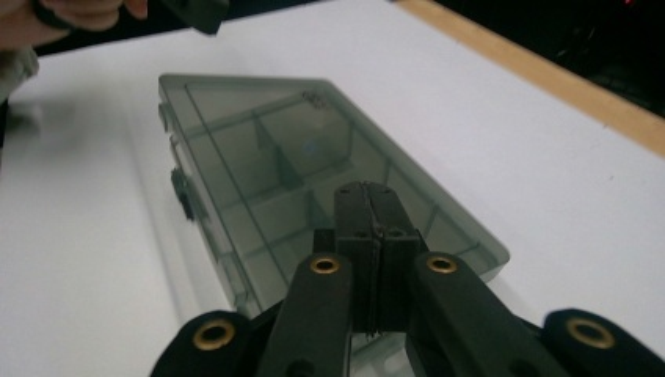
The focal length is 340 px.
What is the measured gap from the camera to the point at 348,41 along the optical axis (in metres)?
0.441

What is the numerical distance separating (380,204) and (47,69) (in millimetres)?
459

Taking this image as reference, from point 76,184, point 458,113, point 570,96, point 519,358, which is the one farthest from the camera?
point 570,96

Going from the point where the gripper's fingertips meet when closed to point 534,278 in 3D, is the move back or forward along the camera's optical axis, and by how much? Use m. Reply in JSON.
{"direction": "forward", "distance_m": 0.109}

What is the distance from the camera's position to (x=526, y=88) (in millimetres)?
371

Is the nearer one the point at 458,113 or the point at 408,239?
the point at 408,239

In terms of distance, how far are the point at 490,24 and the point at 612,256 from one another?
1505mm

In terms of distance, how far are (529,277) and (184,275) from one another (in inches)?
8.83

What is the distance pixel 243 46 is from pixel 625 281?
0.436 meters

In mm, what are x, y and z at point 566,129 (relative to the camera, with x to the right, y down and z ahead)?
(225, -56, 324)

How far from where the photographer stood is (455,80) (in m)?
0.381

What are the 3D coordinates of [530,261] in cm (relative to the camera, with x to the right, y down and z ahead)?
(13.5, 5.0, 23.0)

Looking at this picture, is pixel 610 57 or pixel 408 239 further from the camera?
pixel 610 57

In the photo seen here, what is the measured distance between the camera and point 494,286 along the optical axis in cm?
21.7

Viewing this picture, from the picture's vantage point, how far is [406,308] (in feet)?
0.247

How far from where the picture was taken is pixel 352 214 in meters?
0.087

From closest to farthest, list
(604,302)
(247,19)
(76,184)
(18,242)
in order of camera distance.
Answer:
1. (604,302)
2. (18,242)
3. (76,184)
4. (247,19)

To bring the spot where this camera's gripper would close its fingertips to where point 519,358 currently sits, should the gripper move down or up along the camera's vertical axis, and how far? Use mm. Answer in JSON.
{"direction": "down", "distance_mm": 17}

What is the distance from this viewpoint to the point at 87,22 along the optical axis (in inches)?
9.31

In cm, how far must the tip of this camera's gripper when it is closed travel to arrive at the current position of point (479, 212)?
17.7

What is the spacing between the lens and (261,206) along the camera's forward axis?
239 millimetres

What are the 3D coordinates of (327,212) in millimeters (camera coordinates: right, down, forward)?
(-3, 17, 242)

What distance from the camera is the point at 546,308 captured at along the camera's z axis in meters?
0.208

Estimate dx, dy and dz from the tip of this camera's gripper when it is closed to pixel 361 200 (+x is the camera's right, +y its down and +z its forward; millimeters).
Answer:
(-1, -3, -19)

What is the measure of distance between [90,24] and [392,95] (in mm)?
265

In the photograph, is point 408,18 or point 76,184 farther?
point 408,18

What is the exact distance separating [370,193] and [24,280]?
24.2 centimetres
